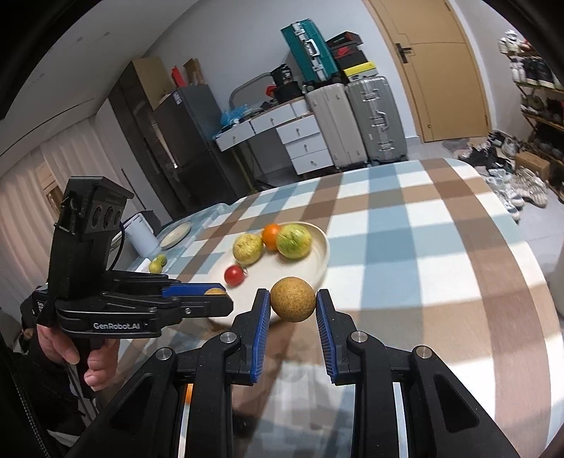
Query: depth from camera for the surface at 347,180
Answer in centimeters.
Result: The depth is 49.1 cm.
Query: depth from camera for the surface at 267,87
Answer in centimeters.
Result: The depth is 191.2 cm.
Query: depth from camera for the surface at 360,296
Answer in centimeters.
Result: The depth is 22.7 cm.
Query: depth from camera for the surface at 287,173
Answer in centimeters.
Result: The depth is 238.4 cm.
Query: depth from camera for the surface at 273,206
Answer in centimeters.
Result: The depth is 54.3 cm.
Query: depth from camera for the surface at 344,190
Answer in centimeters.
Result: The depth is 45.3 cm.
